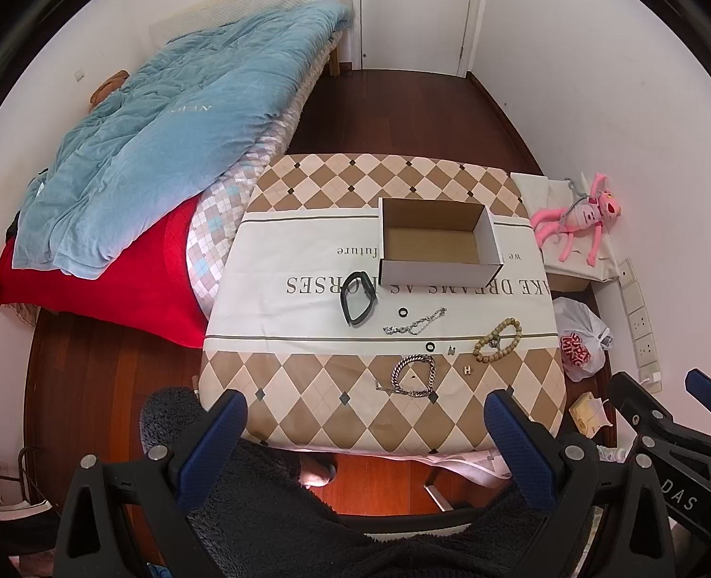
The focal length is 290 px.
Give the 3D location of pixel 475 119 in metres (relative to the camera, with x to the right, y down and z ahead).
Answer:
(0.740, -1.078, 1.475)

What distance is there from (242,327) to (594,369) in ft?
3.198

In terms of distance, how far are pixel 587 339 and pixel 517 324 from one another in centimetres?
50.6

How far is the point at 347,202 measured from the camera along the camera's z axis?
52.6 centimetres

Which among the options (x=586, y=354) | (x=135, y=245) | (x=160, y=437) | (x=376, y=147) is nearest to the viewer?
(x=160, y=437)

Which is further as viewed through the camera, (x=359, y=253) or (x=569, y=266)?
(x=569, y=266)

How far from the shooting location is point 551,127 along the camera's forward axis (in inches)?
37.66

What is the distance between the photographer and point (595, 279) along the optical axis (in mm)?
727

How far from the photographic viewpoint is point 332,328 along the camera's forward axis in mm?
413

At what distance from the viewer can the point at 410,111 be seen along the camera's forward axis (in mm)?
1497

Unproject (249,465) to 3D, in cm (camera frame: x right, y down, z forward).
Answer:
(-14.0, 22.5, 30.4)

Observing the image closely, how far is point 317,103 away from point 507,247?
1.646m

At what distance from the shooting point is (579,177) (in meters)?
0.834

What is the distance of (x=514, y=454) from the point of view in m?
0.076

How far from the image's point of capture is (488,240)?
0.417m

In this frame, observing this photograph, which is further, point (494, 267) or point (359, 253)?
point (359, 253)

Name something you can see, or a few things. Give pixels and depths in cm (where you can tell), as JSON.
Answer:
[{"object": "thin silver chain", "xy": [416, 323]}, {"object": "heavy silver chain bracelet", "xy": [413, 375]}, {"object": "dark fuzzy sleeve", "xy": [292, 519]}, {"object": "wooden bead bracelet", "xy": [497, 341]}, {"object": "black wristband", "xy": [357, 297], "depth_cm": 43.5}, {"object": "blue quilt", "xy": [164, 128], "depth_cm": 41.9}]

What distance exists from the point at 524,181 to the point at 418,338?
0.870m
